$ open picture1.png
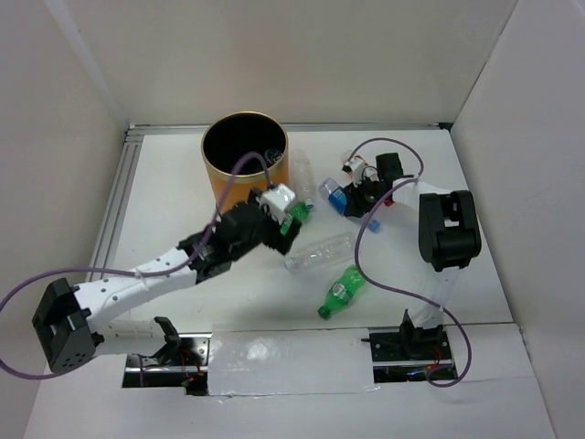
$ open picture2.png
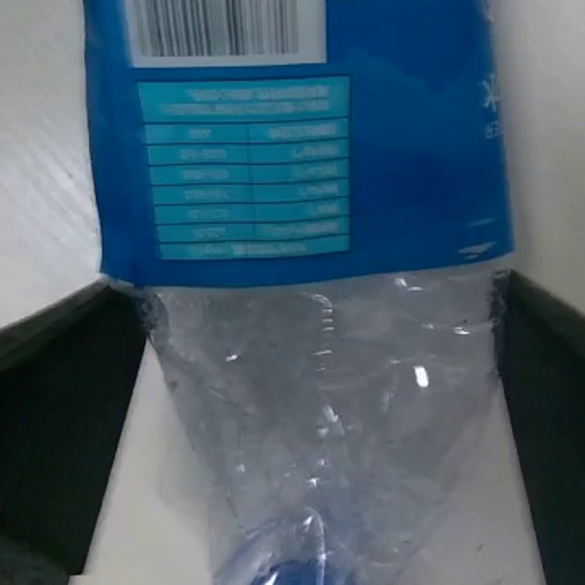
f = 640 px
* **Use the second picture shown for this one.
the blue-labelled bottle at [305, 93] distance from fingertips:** 5.1 cm.
